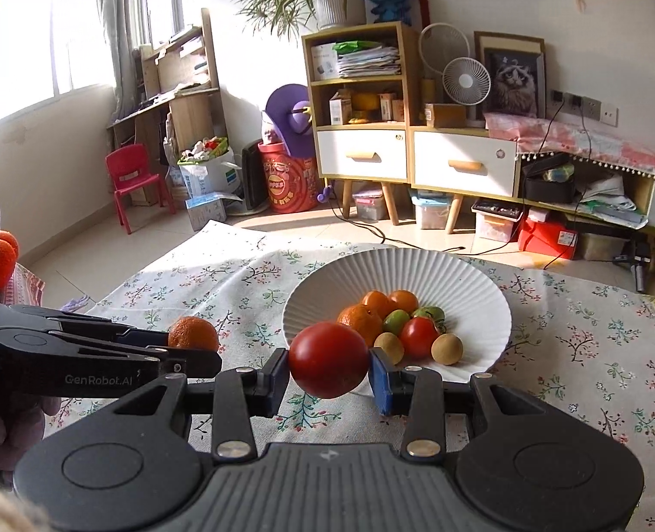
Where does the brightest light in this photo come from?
The brightest light comes from the window at the upper left.
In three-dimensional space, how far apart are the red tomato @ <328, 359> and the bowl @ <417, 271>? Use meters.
Approximately 0.241 meters.
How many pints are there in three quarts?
Six pints
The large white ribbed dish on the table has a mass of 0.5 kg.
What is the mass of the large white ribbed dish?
The large white ribbed dish has a mass of 0.5 kg.
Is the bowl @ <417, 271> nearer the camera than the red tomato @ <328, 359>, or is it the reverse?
The red tomato.
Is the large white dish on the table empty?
No, the dish has several fruits and vegetables on it.
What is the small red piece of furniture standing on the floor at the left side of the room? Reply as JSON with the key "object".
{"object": "chair"}
